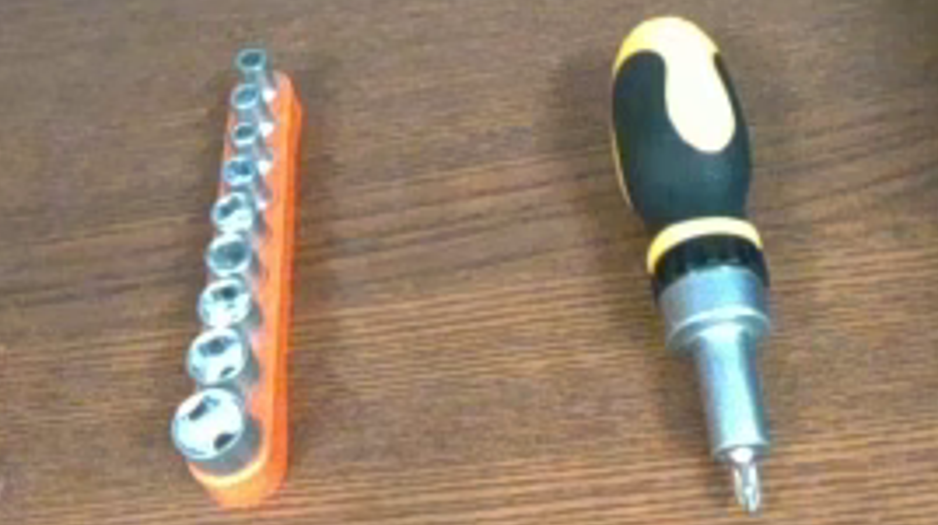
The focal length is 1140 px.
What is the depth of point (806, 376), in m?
0.241
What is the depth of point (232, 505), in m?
0.241
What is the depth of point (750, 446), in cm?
22.1
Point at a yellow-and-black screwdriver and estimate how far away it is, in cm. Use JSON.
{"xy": [677, 113], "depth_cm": 24.8}
